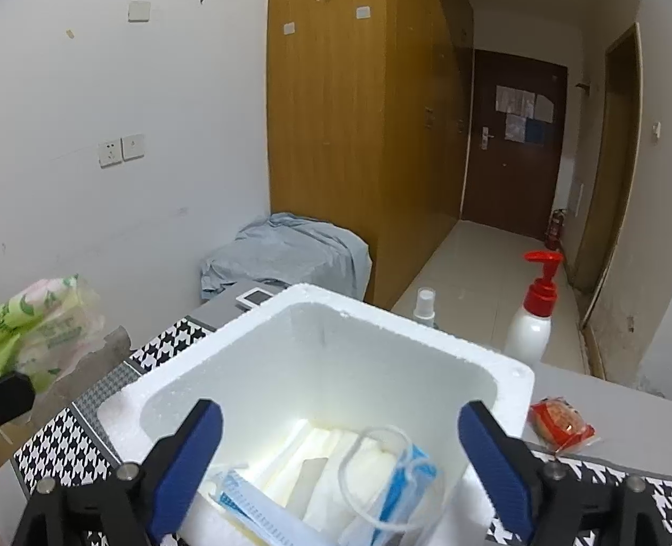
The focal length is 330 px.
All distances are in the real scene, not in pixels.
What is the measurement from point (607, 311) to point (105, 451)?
2076 millimetres

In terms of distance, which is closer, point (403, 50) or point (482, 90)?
point (403, 50)

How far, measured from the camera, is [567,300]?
202.4 centimetres

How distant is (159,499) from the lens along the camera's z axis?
0.186 ft

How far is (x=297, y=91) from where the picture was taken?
1.300 meters

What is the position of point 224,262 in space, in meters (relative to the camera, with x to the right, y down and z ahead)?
(-0.441, -0.047, 1.249)

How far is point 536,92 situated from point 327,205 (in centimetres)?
291.8

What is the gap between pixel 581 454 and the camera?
0.788ft

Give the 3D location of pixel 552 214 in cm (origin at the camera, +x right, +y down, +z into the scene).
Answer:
(234.1, -71.5, 296.9)

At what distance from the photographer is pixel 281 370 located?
8.86 inches

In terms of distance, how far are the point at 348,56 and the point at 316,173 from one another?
55.5 cm

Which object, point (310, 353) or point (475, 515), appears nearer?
point (475, 515)

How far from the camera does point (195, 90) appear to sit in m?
1.039

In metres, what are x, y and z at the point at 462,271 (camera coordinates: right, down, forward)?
(0.973, -0.029, 2.388)

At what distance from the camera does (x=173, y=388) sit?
0.151 metres

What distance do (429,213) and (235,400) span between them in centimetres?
218.7

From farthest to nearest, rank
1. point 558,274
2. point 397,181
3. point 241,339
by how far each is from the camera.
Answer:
point 558,274
point 397,181
point 241,339

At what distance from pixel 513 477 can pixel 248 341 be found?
167 millimetres

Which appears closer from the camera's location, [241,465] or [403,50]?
[241,465]

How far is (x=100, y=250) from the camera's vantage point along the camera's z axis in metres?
0.879

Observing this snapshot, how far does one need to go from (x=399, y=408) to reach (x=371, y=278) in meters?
1.312

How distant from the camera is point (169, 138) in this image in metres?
1.017

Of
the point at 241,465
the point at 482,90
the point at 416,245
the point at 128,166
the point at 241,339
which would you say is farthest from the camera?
the point at 482,90
